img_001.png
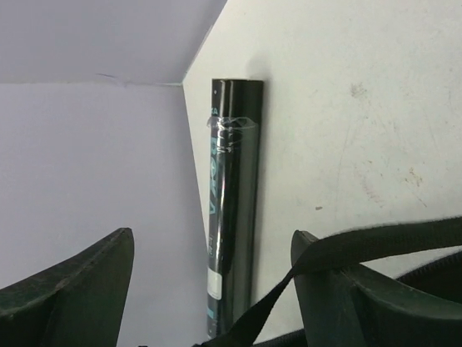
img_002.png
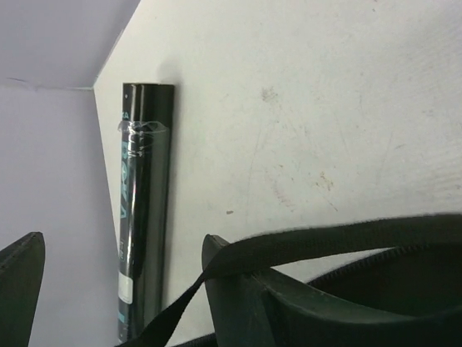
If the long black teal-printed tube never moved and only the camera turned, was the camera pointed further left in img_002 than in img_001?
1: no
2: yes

1: no

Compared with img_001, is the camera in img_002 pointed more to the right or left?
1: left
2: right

2: right

